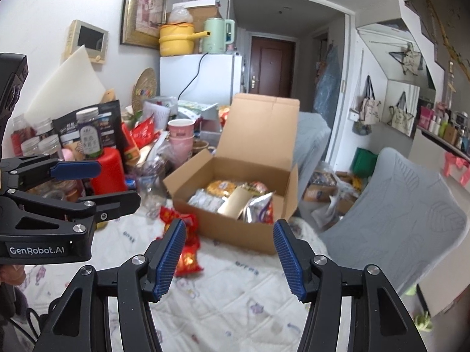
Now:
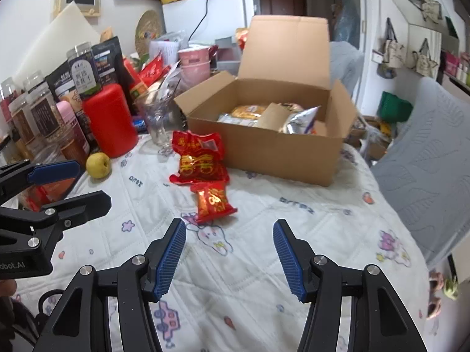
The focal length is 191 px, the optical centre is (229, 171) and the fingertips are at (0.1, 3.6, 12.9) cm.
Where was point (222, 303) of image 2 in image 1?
[191, 326]
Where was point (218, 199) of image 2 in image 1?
[191, 261]
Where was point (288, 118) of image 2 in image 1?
[248, 201]
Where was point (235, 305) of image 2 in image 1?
[199, 328]
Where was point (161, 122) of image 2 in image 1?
[149, 186]
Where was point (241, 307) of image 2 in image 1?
[203, 329]
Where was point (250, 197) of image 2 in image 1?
[214, 260]
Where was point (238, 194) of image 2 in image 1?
[205, 257]
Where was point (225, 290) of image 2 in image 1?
[193, 318]
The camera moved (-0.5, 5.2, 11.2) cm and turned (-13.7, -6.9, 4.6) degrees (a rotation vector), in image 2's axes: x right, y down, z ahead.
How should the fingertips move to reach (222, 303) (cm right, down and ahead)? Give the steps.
In image 1: (191, 326)
Lens distortion: too large to triangulate
Estimated depth ≈ 14.8 cm
Right of the camera ≈ -0.7 cm
Down from the camera ≈ 12.4 cm
Offset = (right, down, depth) - fingertips = (-0.7, 12.4, 14.8) - (0.1, 3.6, 12.9) = (-0.8, 8.8, 1.9) cm
Between the fingers? no
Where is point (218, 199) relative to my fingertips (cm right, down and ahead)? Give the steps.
In image 1: (191, 261)
Lens distortion: too large to triangulate
Estimated depth ≈ 24.0 cm
Right of the camera = (x - centre x) · depth / focal length = (218 - 229) · 24.0 / 191 = -1.4 cm
Down from the camera = (y - centre y) · depth / focal length = (199 - 171) · 24.0 / 191 = 3.5 cm
Offset = (right, down, depth) - fingertips = (-1.4, 3.5, 24.0) - (0.1, 3.6, 12.9) = (-1.5, -0.1, 11.1) cm
Between the fingers? no
